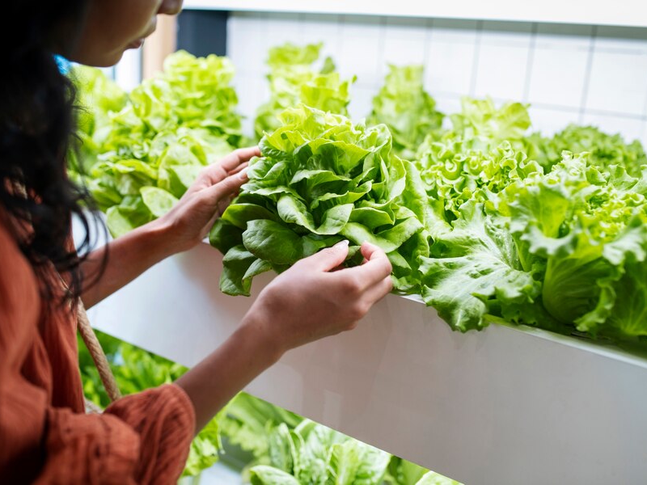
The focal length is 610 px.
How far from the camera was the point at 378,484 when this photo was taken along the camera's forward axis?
1188mm

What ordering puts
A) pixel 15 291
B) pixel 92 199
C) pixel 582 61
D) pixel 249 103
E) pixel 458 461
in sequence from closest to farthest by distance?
pixel 15 291, pixel 92 199, pixel 458 461, pixel 582 61, pixel 249 103

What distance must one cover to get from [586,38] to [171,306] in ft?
3.64

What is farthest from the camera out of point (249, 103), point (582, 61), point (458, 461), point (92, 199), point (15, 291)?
point (249, 103)

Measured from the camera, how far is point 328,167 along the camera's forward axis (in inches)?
34.5

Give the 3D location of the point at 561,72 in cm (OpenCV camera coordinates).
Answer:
(57, -41, 146)

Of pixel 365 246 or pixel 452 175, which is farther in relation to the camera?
pixel 452 175

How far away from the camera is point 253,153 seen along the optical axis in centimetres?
104

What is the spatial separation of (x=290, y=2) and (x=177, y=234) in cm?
75

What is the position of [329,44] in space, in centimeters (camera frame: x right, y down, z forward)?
(2, -59, 182)

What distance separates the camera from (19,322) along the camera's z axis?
1.74 feet

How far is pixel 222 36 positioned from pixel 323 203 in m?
1.35

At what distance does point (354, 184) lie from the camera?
869 mm

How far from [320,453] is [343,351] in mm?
423

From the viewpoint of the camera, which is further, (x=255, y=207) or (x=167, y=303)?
(x=167, y=303)

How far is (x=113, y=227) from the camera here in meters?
1.24

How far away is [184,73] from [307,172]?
87cm

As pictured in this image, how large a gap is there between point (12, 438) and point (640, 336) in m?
0.73

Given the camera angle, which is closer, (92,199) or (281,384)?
(92,199)

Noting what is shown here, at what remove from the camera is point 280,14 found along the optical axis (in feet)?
6.15

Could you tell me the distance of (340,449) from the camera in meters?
1.20

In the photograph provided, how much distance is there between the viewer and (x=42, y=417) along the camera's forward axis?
1.92 ft

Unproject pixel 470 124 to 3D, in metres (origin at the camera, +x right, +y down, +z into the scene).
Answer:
(0.31, -0.25, 1.30)
